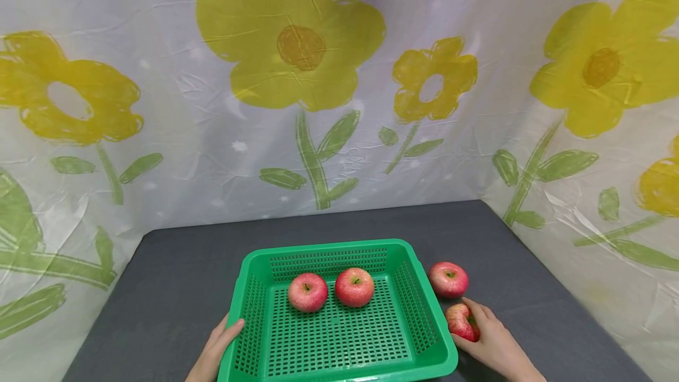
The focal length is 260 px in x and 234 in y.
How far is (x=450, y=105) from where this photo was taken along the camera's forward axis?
21.90 inches

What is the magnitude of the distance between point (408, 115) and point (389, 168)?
6.35 inches

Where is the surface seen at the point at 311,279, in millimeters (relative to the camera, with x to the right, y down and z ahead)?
(-68, 195, 510)

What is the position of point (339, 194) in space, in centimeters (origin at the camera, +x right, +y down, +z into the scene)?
(-1.6, 0.9, 70.4)

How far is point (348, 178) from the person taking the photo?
65.8cm

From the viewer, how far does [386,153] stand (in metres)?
0.624

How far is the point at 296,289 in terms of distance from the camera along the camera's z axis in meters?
0.493

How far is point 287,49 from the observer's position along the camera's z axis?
40.2cm

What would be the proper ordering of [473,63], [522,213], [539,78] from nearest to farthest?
[473,63] → [539,78] → [522,213]

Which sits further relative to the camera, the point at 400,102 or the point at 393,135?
the point at 393,135

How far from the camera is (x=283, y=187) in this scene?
63.5 cm

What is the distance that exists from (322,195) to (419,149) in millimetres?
282

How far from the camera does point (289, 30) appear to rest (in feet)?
1.270

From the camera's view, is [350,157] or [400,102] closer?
[400,102]

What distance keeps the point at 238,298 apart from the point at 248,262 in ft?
0.245

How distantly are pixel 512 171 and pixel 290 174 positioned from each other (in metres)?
0.591

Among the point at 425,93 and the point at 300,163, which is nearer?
the point at 425,93

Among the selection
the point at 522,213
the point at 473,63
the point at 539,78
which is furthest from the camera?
the point at 522,213

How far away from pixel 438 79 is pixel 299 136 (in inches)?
11.94

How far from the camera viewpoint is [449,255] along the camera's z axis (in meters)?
0.661

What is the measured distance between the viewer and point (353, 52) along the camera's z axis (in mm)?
424

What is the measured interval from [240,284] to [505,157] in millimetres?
730

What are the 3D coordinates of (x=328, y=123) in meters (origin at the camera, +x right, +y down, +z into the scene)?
(-0.033, -0.153, 0.521)
